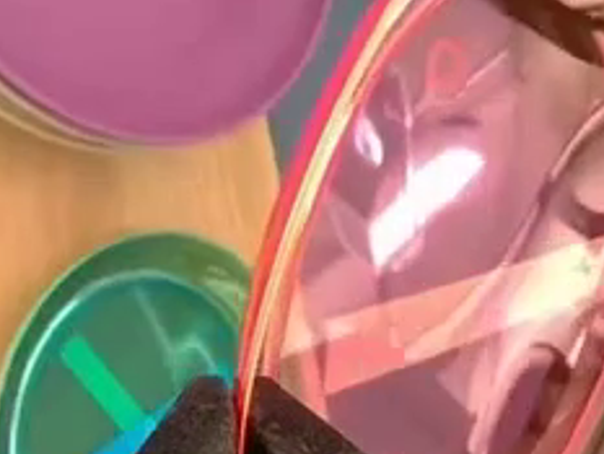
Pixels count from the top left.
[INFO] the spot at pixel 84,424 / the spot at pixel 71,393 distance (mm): 13
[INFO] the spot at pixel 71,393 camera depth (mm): 299
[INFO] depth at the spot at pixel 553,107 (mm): 161
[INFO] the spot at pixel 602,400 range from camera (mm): 182
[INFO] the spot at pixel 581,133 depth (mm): 166
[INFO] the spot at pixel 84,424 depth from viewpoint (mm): 302
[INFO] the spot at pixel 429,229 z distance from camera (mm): 144
